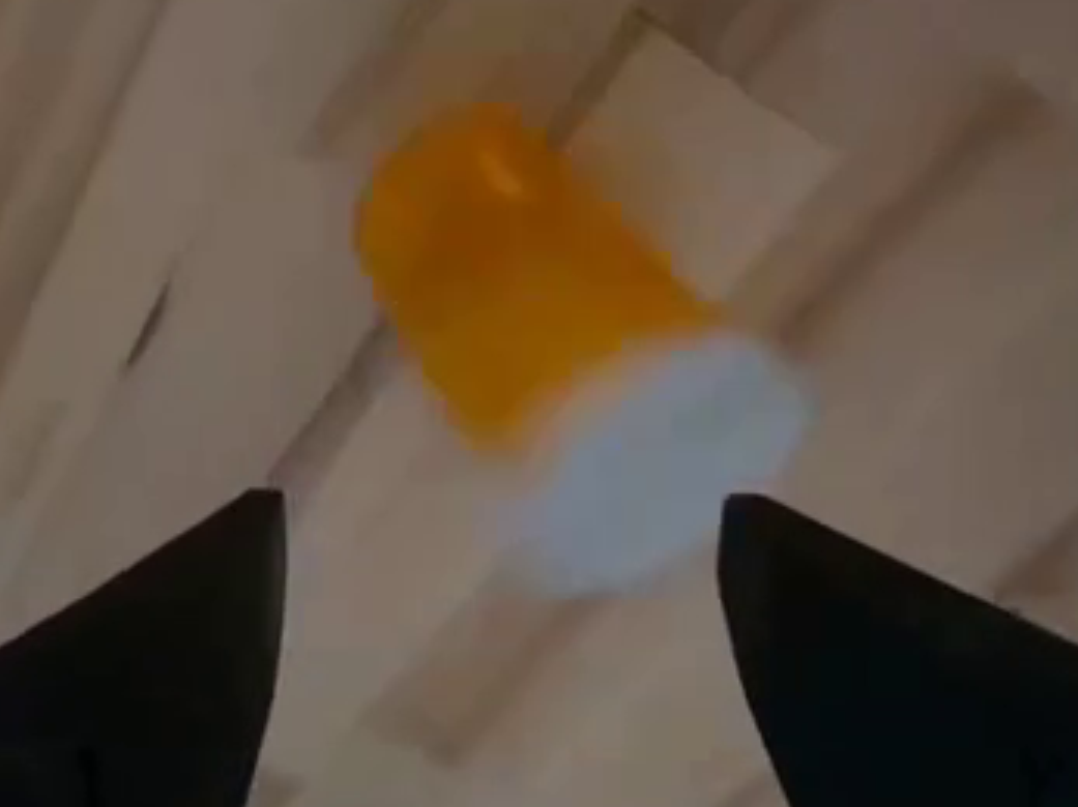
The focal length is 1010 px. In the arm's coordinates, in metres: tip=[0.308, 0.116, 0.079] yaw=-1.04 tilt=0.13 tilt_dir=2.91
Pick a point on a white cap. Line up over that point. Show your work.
White cap: at (675, 436)
Where the gripper would land: (525, 439)
Gap right in the image ≈ 0.020 m
Gap up in the image ≈ -0.003 m
Image right, in the arm's axes = (cos(yaw), sin(yaw)) = (cos(-1.04), sin(-1.04)) = (0.506, -0.862)
Image up, in the arm's axes = (-sin(yaw), cos(yaw)) = (0.862, 0.506)
Move = gap right * image right + gap up * image up = 0.020 * (0.506, -0.862) + (-0.003) * (0.862, 0.506) = (0.008, -0.019) m
Goal = tip + move = (0.308, 0.116) + (0.008, -0.019) = (0.316, 0.097) m
Length of the move = sqrt(0.008^2 + (-0.019)^2) = 0.021 m
Already lined up (within 0.02 m)? 0.021 >= 0.02, so no
